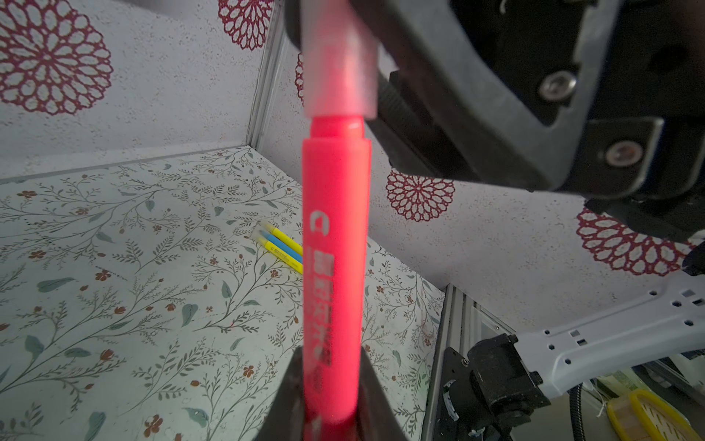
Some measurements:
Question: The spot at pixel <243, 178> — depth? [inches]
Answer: 25.7

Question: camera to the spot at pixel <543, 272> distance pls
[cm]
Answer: 55.6

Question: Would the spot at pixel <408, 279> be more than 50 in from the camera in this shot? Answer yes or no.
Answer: no

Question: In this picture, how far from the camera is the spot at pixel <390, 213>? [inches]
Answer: 27.4

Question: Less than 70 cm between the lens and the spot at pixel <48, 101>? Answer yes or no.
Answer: yes

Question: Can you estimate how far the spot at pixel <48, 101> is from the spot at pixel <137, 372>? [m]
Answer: 0.446

